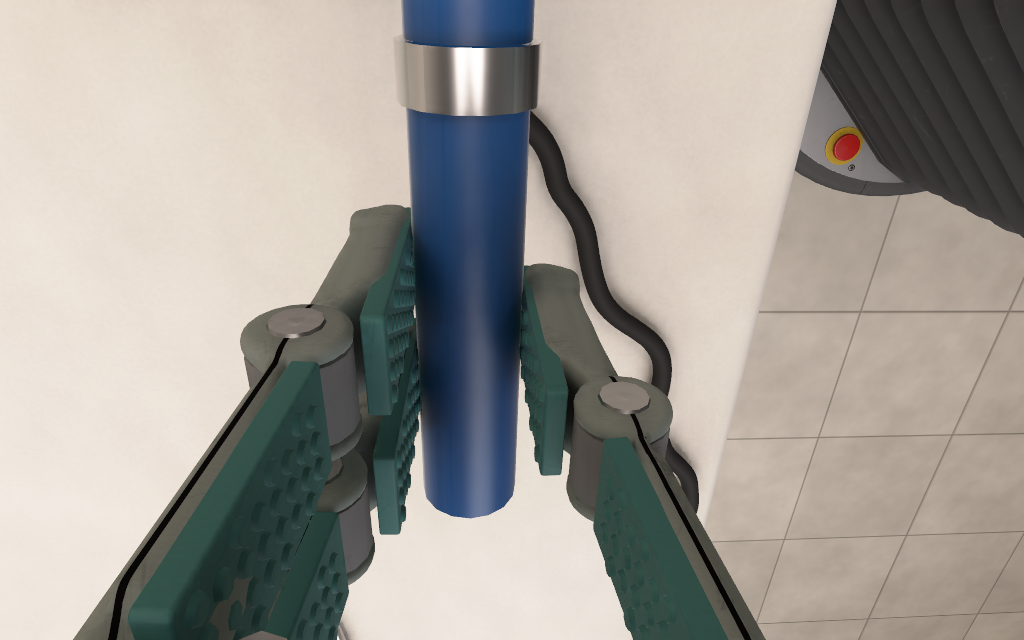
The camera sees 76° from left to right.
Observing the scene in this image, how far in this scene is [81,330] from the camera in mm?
315

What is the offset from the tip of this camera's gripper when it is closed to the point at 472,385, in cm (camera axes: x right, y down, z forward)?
(0.1, 0.9, 0.1)

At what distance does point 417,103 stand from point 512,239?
0.030m

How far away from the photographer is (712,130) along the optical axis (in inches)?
11.51

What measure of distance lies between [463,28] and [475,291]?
4.5 cm

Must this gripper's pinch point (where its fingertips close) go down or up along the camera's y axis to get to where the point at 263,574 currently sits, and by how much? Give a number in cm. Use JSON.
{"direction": "down", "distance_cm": 2.2}

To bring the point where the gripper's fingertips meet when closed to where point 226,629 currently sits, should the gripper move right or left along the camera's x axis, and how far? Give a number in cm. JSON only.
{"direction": "left", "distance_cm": 1.7}

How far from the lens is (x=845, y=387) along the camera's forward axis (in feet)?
4.355

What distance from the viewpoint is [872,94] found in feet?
2.373

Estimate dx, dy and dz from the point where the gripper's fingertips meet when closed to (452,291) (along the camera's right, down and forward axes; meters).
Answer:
(-0.002, -0.010, -0.009)

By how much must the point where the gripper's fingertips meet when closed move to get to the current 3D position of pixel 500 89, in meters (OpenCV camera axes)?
(0.007, -0.041, -0.028)

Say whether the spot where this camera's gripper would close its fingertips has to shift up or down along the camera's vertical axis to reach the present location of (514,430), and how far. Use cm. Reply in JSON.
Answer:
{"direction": "down", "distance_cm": 2.0}

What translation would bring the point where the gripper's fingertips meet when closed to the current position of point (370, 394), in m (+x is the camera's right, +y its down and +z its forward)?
(-0.013, 0.007, -0.031)

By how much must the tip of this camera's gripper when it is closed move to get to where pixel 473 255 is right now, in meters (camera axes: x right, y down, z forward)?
(0.002, -0.016, -0.013)

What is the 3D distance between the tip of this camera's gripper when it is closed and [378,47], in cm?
18.1

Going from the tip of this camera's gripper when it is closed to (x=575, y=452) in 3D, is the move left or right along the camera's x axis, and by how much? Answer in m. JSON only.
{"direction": "right", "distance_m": 0.018}

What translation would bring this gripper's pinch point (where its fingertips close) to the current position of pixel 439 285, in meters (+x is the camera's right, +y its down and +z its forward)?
(-0.005, -0.011, -0.009)

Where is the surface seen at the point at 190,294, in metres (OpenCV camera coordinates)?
(-0.151, -0.012, 0.310)

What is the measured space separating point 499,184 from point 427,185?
13 millimetres

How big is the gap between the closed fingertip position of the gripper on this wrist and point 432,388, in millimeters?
13
